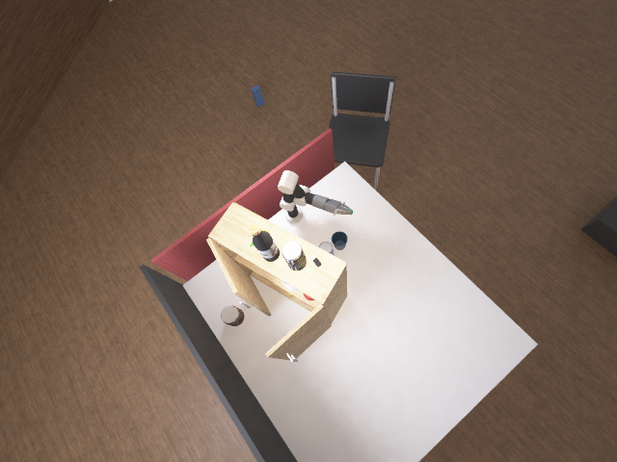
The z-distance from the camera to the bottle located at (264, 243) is 1.03 m.
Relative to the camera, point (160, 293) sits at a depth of 1.38 m.
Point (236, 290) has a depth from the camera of 1.15 m.
